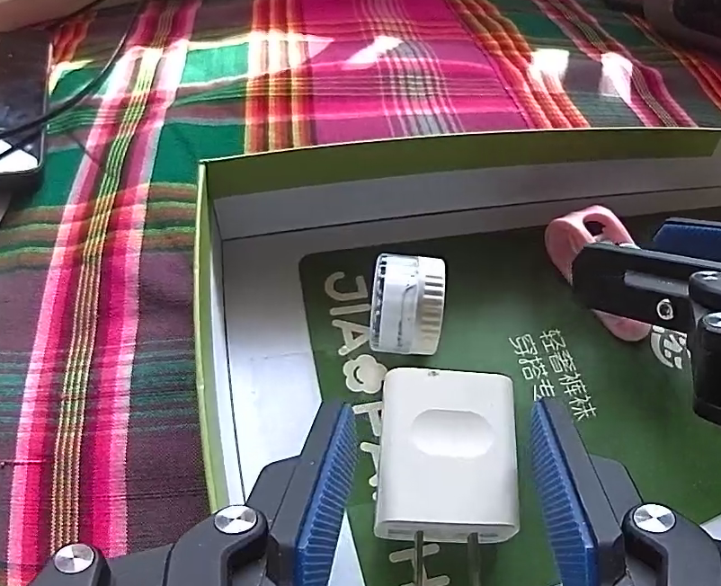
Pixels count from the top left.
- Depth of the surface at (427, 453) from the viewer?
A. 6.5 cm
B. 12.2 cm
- B
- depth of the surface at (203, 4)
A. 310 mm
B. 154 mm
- A
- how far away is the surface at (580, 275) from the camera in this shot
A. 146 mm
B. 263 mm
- A
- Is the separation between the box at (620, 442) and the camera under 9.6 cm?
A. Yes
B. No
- B
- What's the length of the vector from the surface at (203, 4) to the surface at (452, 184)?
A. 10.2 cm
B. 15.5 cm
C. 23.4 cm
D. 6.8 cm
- C
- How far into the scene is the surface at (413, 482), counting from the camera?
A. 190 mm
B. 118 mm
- B
